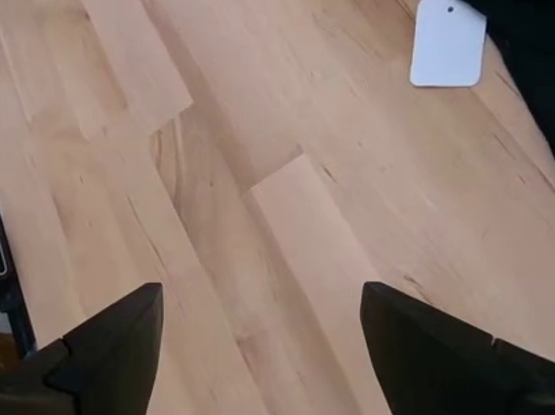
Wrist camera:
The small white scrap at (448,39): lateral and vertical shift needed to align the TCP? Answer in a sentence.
Before approaching the small white scrap at (448,39), the arm must first move 0.112m right and 0.067m up.
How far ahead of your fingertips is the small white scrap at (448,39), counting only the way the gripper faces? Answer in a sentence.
Only counting the approach direction, the small white scrap at (448,39) is forward of the fingertip plane by 0.169m.
